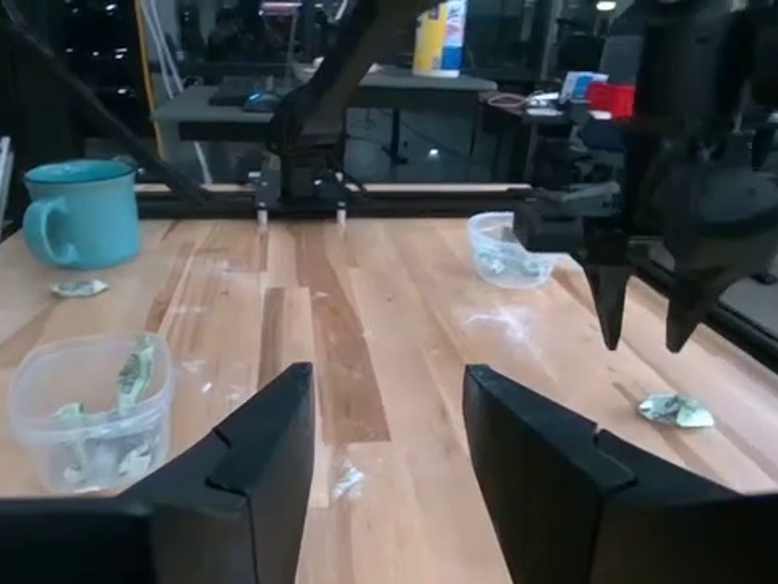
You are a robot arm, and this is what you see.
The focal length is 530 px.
I need to point straight at the sachet at <675, 411>. How much left/right, how much up/down in cm? Round it. Digits only. Count right and up as positive.
22, -15
Given the gripper's current pointing direction, how far ahead of the fingertips is the sachet at <675, 411> in cm? Round it. Digits only.
22
